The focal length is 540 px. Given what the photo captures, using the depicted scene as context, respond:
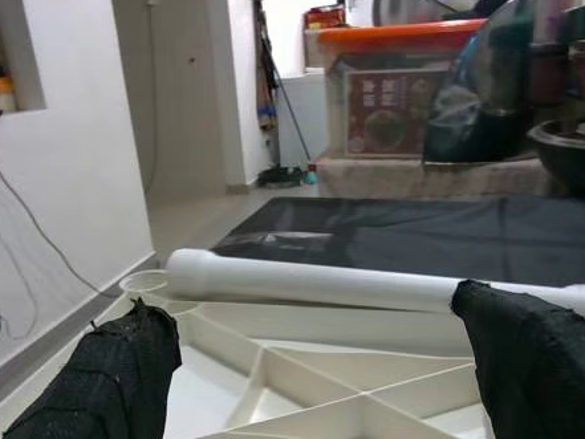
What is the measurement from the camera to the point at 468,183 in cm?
107.5

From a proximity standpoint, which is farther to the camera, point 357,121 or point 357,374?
point 357,121

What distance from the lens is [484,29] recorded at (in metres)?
1.03

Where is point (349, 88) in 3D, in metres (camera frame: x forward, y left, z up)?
(1.143, -0.117, 0.270)

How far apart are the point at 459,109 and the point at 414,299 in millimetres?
733

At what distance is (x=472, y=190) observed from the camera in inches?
42.30

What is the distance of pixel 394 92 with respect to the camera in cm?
111.0

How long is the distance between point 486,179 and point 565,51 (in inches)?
10.80

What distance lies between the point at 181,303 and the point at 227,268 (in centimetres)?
5.1

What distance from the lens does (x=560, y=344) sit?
75 millimetres

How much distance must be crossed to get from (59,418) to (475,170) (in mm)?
1077

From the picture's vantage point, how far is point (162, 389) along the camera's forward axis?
0.305ft

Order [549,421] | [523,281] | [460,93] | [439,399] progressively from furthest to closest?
[460,93] → [523,281] → [439,399] → [549,421]

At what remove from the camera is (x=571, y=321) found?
0.259 feet

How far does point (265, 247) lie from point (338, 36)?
60.0cm

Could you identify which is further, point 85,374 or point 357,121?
point 357,121

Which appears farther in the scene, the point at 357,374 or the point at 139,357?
the point at 357,374

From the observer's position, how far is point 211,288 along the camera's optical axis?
0.47m

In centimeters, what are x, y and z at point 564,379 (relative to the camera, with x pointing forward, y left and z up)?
(7.1, -3.6, -2.1)

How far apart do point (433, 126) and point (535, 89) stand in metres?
0.21

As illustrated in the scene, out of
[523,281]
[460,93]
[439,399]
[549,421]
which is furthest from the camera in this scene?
[460,93]

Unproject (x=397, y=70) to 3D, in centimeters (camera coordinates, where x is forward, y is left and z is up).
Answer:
(109.7, -20.7, 29.3)

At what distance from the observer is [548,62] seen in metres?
1.05
